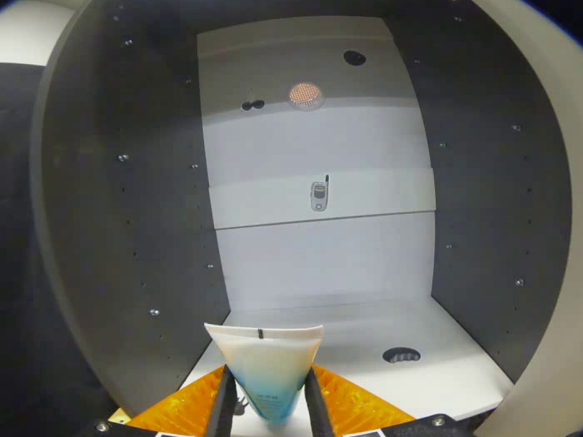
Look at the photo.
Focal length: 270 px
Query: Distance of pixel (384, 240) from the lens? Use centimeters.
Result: 38.1 centimeters.
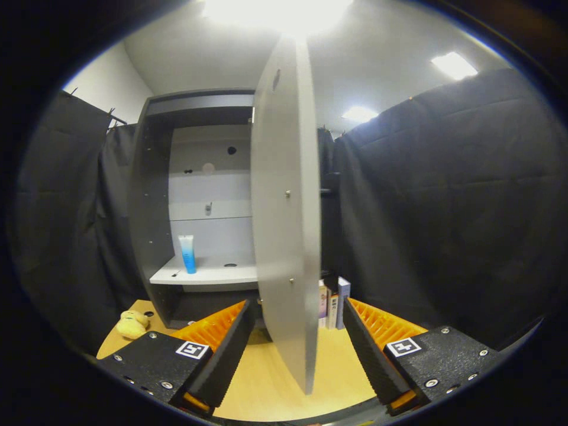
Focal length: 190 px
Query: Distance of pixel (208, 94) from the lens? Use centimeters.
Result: 44.4 centimeters.
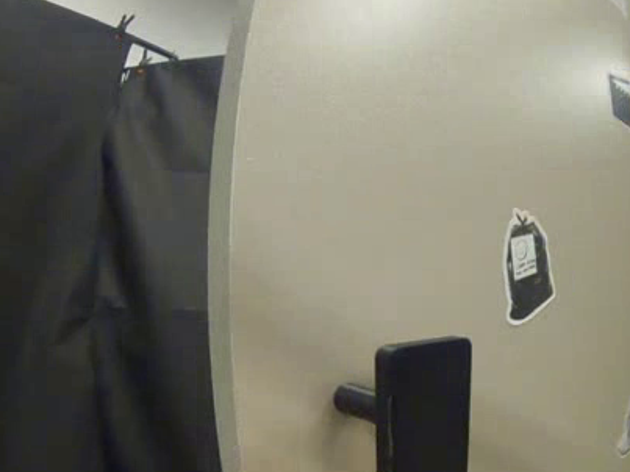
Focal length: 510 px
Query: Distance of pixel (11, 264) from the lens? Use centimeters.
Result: 90.0 centimeters.
